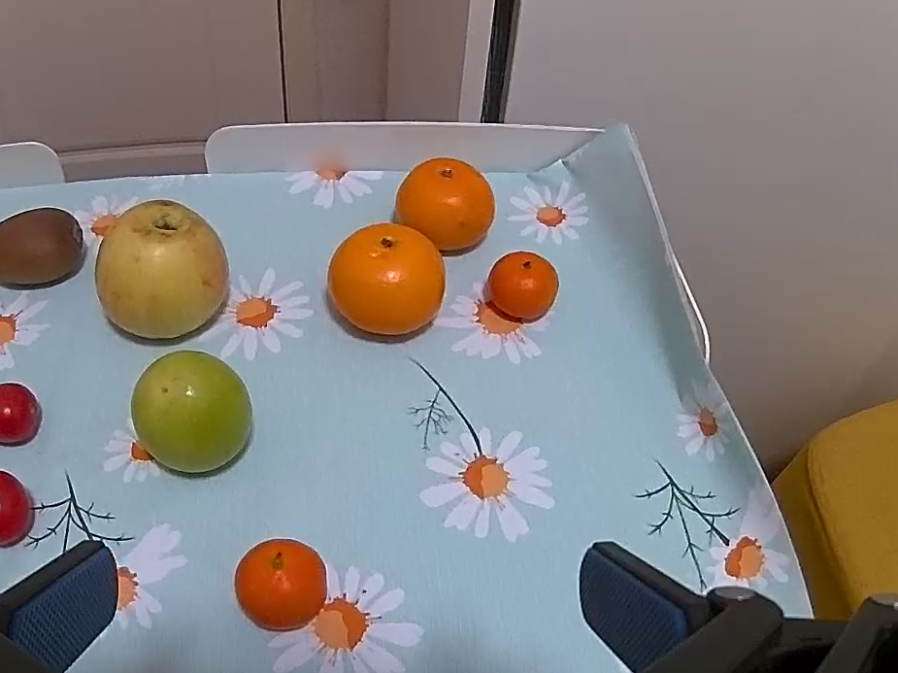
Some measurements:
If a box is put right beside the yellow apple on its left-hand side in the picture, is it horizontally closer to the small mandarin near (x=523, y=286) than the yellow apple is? no
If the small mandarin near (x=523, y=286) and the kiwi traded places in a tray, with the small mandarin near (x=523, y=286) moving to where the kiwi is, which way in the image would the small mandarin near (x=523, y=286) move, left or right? left
